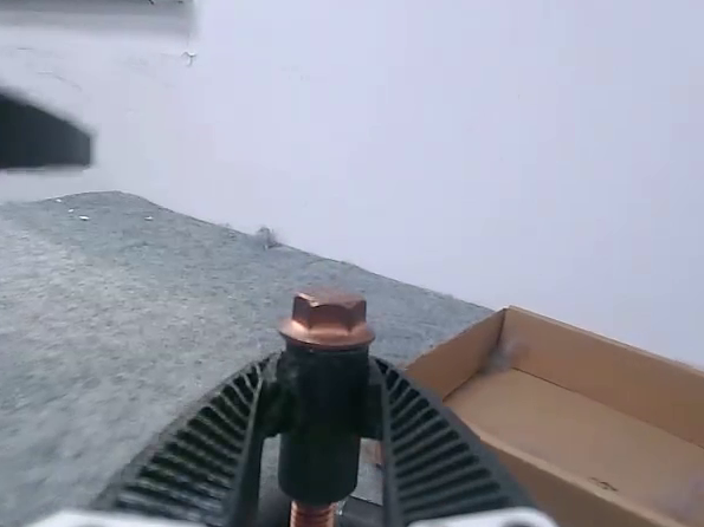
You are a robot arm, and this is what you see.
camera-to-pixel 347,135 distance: 516 millimetres.
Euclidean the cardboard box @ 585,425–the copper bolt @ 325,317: 259 millimetres.
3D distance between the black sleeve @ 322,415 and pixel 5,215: 592 millimetres.
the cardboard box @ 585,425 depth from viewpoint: 312 millimetres.
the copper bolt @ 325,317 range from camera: 112 millimetres.
